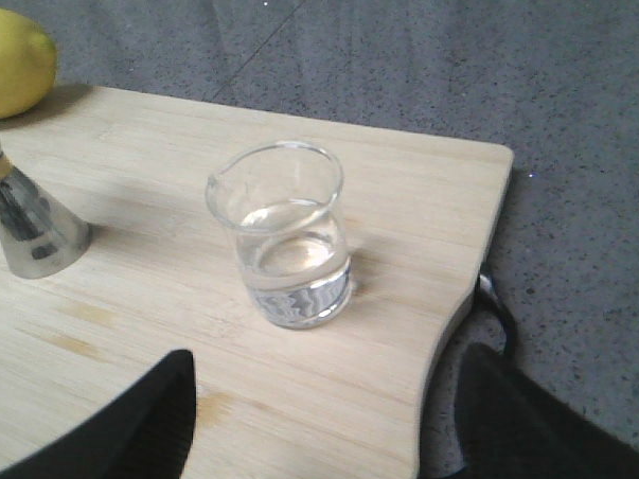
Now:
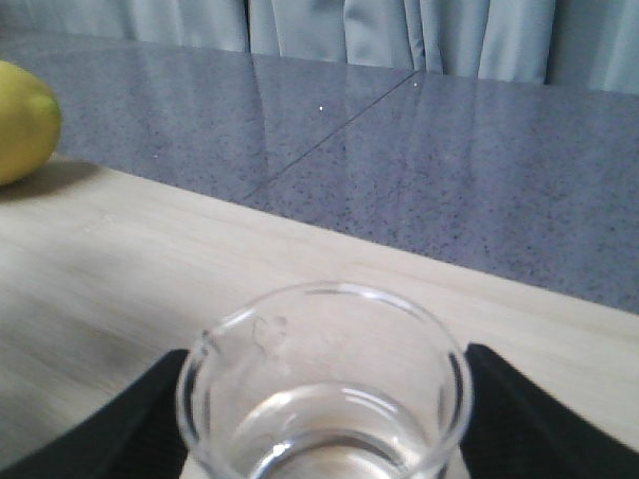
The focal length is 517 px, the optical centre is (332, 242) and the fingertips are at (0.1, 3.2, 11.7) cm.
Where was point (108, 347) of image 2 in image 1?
[146, 211]
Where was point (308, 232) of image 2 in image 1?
[267, 117]
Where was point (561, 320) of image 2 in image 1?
[438, 154]
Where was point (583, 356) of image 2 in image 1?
[448, 174]
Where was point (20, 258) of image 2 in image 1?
[59, 164]
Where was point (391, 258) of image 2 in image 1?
[327, 128]
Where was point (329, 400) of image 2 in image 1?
[286, 208]
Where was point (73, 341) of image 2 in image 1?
[125, 213]
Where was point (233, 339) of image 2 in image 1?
[229, 181]
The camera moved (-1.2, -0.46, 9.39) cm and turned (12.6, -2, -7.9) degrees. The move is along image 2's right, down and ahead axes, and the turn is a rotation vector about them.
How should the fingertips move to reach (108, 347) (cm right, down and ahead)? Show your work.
Match in image 1: (146, 211)
Lens distortion: small
Corrected for the turn = (146, 211) rotated by (-12.6, 2, 7.9) degrees = (163, 301)
Disparity in x = 163 − 108 = 55 px
Pixels from centre = 163 − 332 = -169 px
Depth = (focal length × move right − pixels from centre × move ahead) ÷ disparity = (517 × (-1.2) − (-169) × 9.39) ÷ 55 = (-620.4 − (-1586.91)) ÷ 55 = 966.51 ÷ 55 = 17.6 cm
Right of the camera = (x − centre x) × depth ÷ focal length = (108 − 332) × 17.6 ÷ 517 = -7.6 cm
Down from the camera = (y − centre y) × depth ÷ focal length = (347 − 242) × 17.6 ÷ 517 = 3.6 cm
From the fingertips = (right, down, depth) − fingertips = (-7.6, 3.6, 17.6) − (0.1, 3.2, 11.7) = (-7.7, 0.4, 5.9) cm
Between the fingers? no
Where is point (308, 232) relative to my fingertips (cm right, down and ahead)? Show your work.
Match in image 1: (267, 117)
Lens distortion: small
Corrected for the turn = (267, 117) rotated by (-12.6, 2, 7.9) degrees = (296, 227)
Disparity in x = 296 − 308 = -12 px
Pixels from centre = 296 − 332 = -36 px
Depth = (focal length × move right − pixels from centre × move ahead) ÷ disparity = (517 × (-1.2) − (-36) × 9.39) ÷ (-12) = (-620.4 − (-338.04)) ÷ (-12) = -282.36 ÷ (-12) = 23.5 cm
Right of the camera = (x − centre x) × depth ÷ focal length = (308 − 332) × 23.5 ÷ 517 = -1.1 cm
Down from the camera = (y − centre y) × depth ÷ focal length = (232 − 242) × 23.5 ÷ 517 = -0.5 cm
From the fingertips = (right, down, depth) − fingertips = (-1.1, -0.5, 23.5) − (0.1, 3.2, 11.7) = (-1.2, -3.7, 11.8) cm
Between the fingers? no
